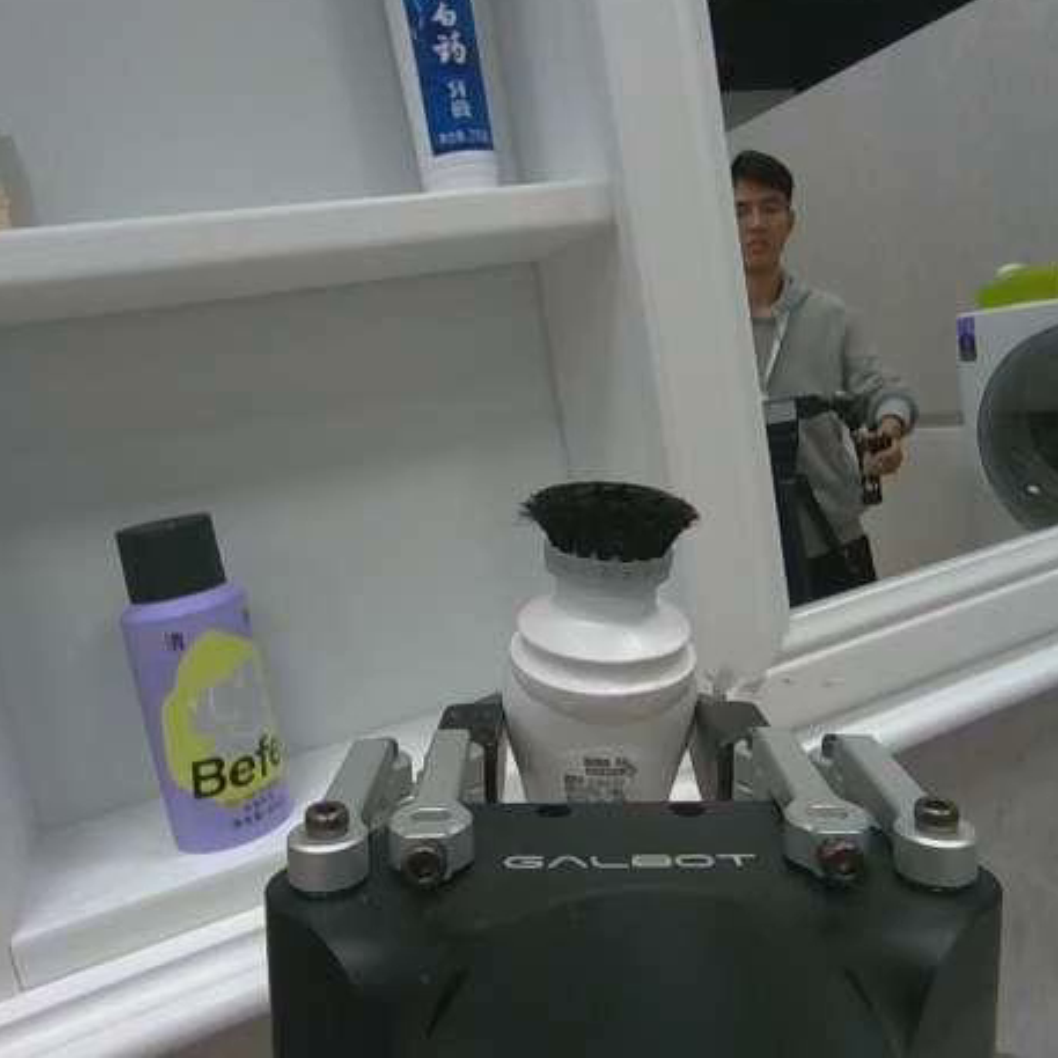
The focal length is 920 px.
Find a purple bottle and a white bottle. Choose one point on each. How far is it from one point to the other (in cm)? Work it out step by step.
Purple bottle: pixel (204, 688), depth ≈ 32.8 cm
White bottle: pixel (600, 667), depth ≈ 18.1 cm
Offset in the image plane ≈ 13.8 cm
Depth offset = 32.8 − 18.1 = 14.7 cm
Straight-line distance = √(offset in the image plane² + depth offset²) = √(13.8² + 14.7²) = 20.2 cm
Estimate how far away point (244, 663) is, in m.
0.340
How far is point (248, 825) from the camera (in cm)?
33.6
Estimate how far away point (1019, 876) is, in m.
0.582
